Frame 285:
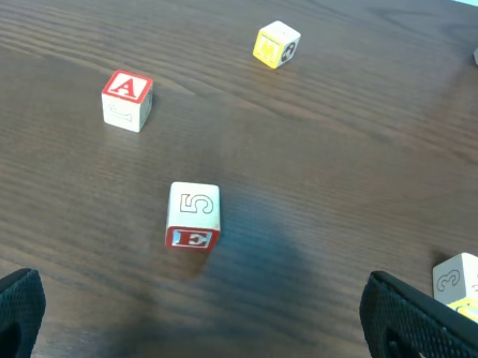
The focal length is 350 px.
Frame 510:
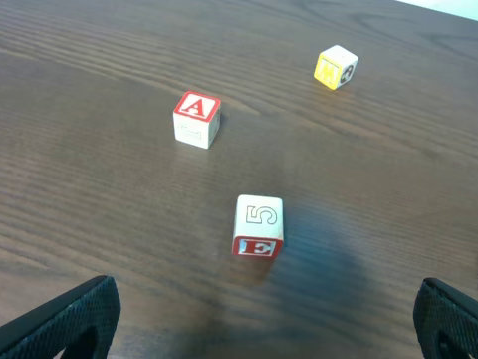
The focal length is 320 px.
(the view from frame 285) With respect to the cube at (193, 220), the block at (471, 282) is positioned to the right in the frame.
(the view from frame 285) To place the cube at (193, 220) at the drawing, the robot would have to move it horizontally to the right in the image.
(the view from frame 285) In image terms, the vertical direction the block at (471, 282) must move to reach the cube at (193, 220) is up.
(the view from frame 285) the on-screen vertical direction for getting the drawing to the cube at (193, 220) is up
